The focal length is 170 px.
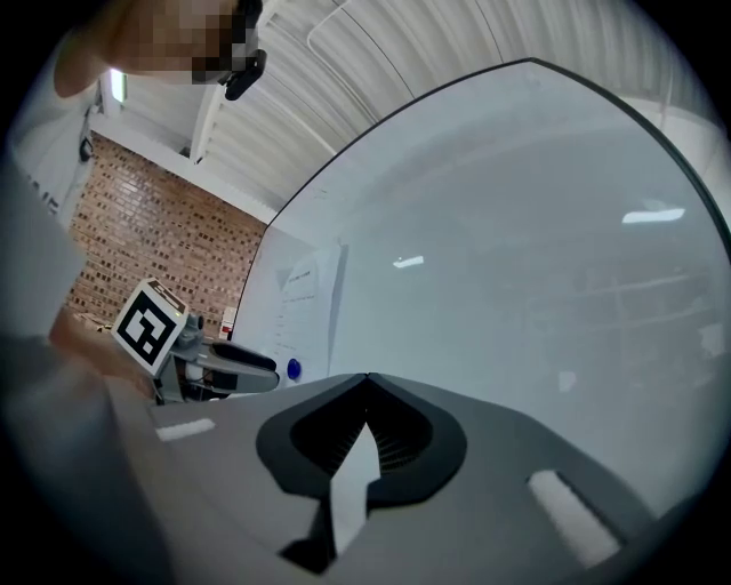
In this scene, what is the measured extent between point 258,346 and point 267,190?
6.936 ft

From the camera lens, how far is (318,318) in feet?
0.715

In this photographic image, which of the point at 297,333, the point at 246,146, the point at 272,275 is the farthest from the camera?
the point at 246,146

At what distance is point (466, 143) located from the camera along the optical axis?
0.465ft

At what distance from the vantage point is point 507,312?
8.8cm

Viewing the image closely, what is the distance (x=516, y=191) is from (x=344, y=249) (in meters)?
0.196

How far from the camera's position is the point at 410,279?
144 mm

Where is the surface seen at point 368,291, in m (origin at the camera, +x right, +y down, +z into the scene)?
(0.001, 0.001, 0.173)

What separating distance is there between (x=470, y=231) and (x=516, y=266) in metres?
0.045

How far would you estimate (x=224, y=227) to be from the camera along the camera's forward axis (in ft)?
4.776

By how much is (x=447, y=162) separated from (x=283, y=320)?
333mm

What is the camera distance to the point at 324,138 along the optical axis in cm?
115.2

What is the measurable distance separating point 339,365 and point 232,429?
132 millimetres

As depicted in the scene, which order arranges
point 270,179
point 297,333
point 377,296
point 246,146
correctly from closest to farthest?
point 377,296 → point 297,333 → point 246,146 → point 270,179

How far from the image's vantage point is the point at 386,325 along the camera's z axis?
0.146m

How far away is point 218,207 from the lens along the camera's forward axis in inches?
54.66

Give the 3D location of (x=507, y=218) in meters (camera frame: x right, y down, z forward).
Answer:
(0.103, -0.052, 0.100)

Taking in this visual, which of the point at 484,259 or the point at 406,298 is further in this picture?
the point at 406,298

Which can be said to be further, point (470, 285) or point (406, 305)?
point (406, 305)

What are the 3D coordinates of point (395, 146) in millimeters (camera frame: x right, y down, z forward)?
(46, -232, 230)

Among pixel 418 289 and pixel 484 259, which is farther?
pixel 418 289

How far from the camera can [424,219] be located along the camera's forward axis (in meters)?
0.153

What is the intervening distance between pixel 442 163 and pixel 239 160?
2.202 metres
